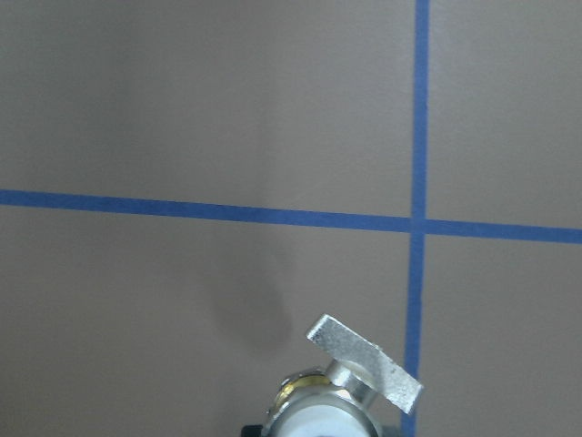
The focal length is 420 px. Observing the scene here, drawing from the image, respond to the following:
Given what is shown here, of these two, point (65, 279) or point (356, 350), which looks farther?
point (65, 279)

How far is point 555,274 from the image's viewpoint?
28.0cm

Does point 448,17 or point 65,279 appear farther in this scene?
point 448,17

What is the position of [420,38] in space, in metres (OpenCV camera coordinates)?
(0.090, -0.126, 0.293)

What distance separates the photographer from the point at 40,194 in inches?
10.77

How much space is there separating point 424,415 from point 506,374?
6.0 centimetres

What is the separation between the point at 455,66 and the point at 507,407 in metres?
0.23

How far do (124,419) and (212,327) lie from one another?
7.7cm

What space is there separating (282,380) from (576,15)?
32.5 centimetres

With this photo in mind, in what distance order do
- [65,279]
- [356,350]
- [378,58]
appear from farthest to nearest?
[378,58] → [65,279] → [356,350]

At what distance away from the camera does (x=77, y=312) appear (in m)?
0.27

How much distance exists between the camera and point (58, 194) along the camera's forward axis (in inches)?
10.79

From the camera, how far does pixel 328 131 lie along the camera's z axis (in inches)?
11.18

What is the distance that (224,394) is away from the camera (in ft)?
0.87

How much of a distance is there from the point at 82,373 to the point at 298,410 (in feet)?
0.56

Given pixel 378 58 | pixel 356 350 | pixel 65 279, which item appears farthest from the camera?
pixel 378 58

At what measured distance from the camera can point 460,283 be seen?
0.28 metres

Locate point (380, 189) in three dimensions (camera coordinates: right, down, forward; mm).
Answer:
(60, -20, 281)

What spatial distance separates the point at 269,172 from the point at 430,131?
113 mm

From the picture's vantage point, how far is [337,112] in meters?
0.28

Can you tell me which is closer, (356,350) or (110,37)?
(356,350)

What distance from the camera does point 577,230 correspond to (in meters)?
0.28

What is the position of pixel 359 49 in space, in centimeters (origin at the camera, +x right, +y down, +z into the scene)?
(4.7, -11.7, 29.0)
